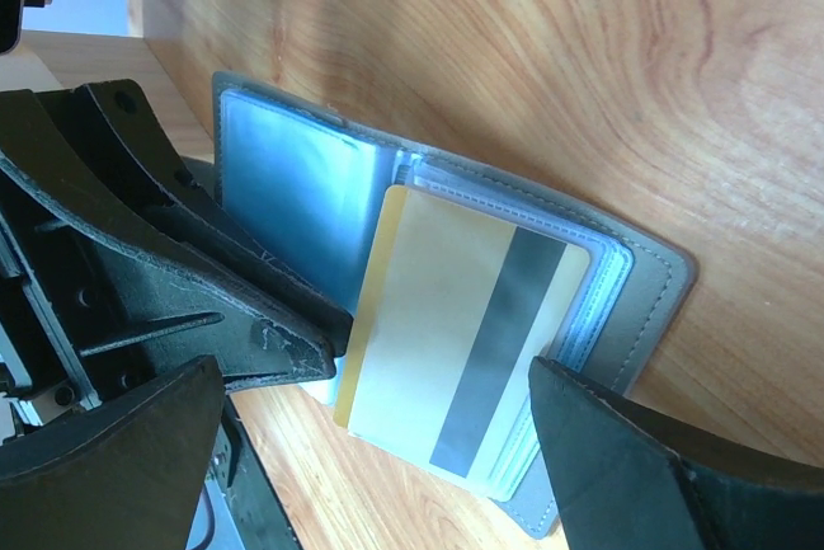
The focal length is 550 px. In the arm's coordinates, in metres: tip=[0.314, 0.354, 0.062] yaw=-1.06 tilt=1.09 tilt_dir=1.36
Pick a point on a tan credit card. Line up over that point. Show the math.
Tan credit card: at (447, 343)
Spot straight below the gripper: (414, 354)
Gap right in the image ≈ 0.008 m
Gap up in the image ≈ 0.005 m
Image right, in the arm's axes = (cos(yaw), sin(yaw)) = (cos(-1.06), sin(-1.06)) = (0.489, -0.872)
Image up, in the arm's axes = (-sin(yaw), cos(yaw)) = (0.872, 0.489)
Move = gap right · image right + gap up · image up = 0.008 · (0.489, -0.872) + 0.005 · (0.872, 0.489) = (0.008, -0.005) m
Goal = tip + move = (0.314, 0.354) + (0.008, -0.005) = (0.322, 0.349) m
Length of the move = √(0.008² + (-0.005)²) = 0.009 m
Lined up before the move (within 0.02 m)? 0.009 < 0.02, so yes
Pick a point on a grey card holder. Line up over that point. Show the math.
Grey card holder: at (637, 299)
Spot straight below the gripper: (414, 354)
Gap right in the image ≈ 0.052 m
Gap up in the image ≈ 0.023 m
Image right, in the arm's axes = (cos(yaw), sin(yaw)) = (cos(-1.06), sin(-1.06)) = (0.489, -0.872)
Image up, in the arm's axes = (-sin(yaw), cos(yaw)) = (0.872, 0.489)
Move = gap right · image right + gap up · image up = 0.052 · (0.489, -0.872) + 0.023 · (0.872, 0.489) = (0.045, -0.034) m
Goal = tip + move = (0.314, 0.354) + (0.045, -0.034) = (0.359, 0.320) m
Length of the move = √(0.045² + (-0.034)²) = 0.056 m
Lined up before the move (within 0.02 m)? 0.056 ≥ 0.02, so no
